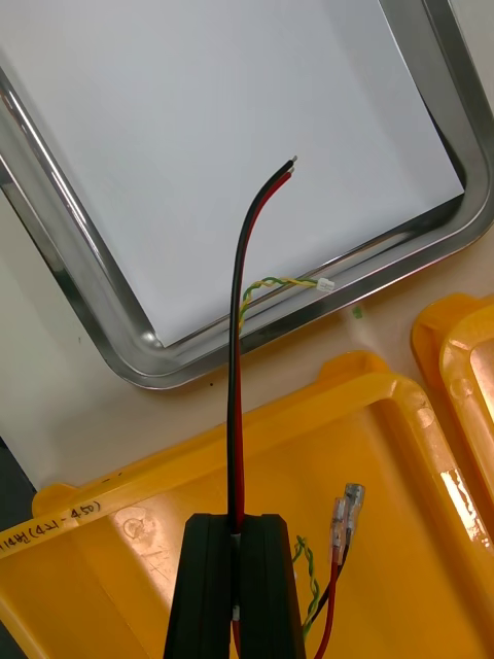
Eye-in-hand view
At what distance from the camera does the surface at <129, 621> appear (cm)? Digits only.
34.1
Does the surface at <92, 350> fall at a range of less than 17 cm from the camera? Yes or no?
no
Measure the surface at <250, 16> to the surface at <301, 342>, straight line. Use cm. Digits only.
19.7
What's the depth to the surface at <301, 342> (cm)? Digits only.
27.7
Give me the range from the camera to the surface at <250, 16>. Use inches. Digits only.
9.1
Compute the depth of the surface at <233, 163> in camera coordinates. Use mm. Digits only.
250
